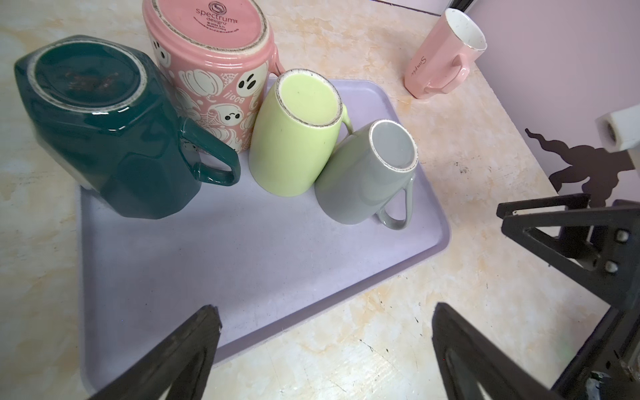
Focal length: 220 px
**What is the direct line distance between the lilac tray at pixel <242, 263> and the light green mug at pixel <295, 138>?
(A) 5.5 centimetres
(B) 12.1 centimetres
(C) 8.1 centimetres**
(B)

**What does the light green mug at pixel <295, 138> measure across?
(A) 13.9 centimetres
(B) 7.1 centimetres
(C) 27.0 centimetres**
(B)

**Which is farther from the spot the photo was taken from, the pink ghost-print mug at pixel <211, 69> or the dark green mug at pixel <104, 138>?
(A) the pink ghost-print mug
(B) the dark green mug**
(A)

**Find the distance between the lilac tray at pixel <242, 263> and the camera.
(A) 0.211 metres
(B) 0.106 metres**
(A)

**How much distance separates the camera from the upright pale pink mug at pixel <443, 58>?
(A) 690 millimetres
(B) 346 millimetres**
(B)

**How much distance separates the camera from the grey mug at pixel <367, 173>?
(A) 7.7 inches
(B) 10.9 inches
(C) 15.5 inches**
(A)

